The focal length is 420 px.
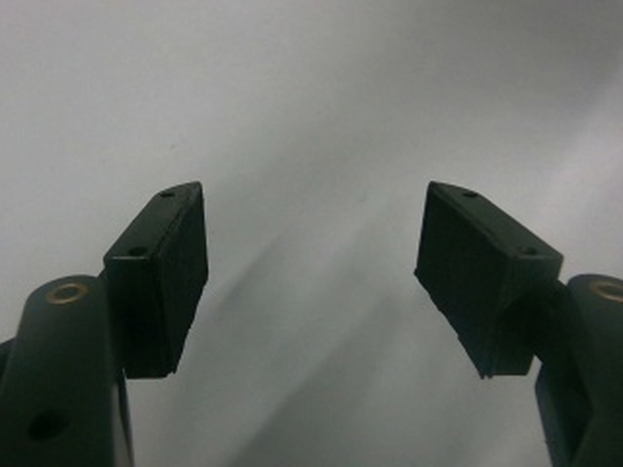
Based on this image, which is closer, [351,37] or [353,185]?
[353,185]

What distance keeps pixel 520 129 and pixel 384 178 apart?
0.051m

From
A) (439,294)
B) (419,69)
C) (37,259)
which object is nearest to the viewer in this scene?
(439,294)

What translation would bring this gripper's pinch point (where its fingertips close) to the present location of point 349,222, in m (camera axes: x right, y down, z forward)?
(0.013, 0.001, 0.021)

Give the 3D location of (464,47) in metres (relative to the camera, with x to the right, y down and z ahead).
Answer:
(0.057, -0.070, 0.162)

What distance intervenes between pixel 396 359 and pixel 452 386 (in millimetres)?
15

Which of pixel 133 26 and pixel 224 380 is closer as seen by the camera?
pixel 224 380

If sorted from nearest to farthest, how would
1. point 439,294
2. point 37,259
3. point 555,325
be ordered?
point 555,325
point 439,294
point 37,259

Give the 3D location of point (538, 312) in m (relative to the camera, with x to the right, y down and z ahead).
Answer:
(0.040, 0.014, 0.076)

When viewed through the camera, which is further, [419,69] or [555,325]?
[419,69]

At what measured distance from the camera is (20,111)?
0.147 meters

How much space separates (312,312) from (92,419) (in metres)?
0.074

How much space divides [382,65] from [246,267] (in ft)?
0.303

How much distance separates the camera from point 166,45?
0.530 feet

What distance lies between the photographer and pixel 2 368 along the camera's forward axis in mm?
63

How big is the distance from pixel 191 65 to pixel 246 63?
0.068 feet

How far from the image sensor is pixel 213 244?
0.125 meters

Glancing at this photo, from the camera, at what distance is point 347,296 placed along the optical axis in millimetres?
119

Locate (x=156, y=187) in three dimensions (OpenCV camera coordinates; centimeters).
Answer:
(-5.0, -1.5, 13.3)

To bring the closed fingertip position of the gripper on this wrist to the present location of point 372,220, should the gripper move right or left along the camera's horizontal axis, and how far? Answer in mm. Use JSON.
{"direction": "right", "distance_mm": 20}

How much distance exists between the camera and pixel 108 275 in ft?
0.234

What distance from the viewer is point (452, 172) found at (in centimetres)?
13.8

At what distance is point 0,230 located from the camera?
0.126m

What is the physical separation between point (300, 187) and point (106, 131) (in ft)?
0.236

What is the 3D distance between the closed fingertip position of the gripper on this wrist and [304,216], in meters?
0.022

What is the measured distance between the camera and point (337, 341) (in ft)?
0.373

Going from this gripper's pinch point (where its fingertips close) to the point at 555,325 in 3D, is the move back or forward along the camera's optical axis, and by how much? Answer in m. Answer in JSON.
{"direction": "back", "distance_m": 0.037}
